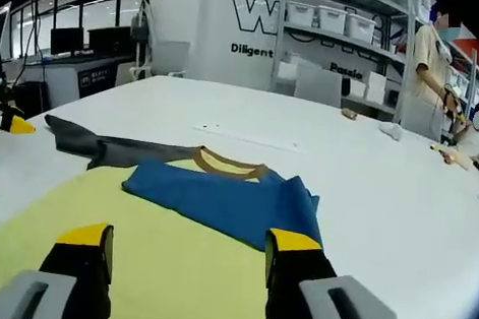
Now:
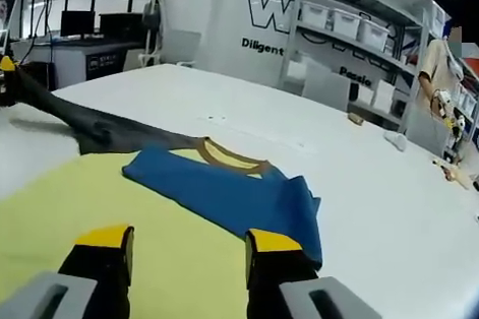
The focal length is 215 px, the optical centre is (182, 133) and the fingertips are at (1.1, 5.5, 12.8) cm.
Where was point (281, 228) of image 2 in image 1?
[294, 228]
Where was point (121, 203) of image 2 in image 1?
[123, 217]
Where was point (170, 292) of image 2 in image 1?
[177, 299]
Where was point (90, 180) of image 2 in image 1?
[90, 197]
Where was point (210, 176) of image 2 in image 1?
[208, 184]
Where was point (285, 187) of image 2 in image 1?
[282, 189]
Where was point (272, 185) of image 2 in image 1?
[269, 188]
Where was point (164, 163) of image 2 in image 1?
[162, 175]
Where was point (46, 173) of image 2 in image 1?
[47, 192]
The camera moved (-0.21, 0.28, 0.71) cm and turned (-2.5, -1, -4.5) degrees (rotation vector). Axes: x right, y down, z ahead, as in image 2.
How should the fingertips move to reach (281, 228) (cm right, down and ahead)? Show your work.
Same point in image 1: (294, 228)
Lens distortion: too large to triangulate
Depth ≈ 22.3 cm
Right of the camera ≈ 12.0 cm
Down from the camera ≈ 11.6 cm
Offset = (right, down, depth) - fingertips = (12.0, 11.6, 22.3) - (1.1, 5.5, 12.8) = (10.9, 6.1, 9.5) cm
Would the fingertips close on that exact spot? no
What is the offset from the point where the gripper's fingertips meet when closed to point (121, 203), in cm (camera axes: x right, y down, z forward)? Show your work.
Same point in image 1: (123, 217)
Lens distortion: small
Without the rotation = (123, 217) rotated by (2.5, 1, 4.5) degrees = (122, 201)
Disparity in y = 201 - 203 = -2 px, too small to triangulate
Depth ≈ 24.4 cm
Right of the camera ≈ -7.4 cm
Down from the camera ≈ 8.6 cm
Offset = (right, down, depth) - fingertips = (-7.4, 8.6, 24.4) - (1.1, 5.5, 12.8) = (-8.5, 3.1, 11.6) cm
Would the fingertips close on that exact spot? no
